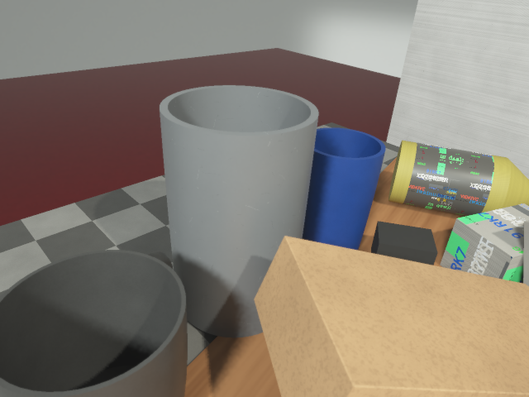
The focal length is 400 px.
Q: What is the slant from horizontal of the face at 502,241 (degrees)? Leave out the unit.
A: 0
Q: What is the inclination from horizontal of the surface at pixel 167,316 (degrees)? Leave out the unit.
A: 87
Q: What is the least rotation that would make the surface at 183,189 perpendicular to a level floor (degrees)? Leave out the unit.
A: 0
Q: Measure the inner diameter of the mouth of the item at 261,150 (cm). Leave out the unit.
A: 8.5
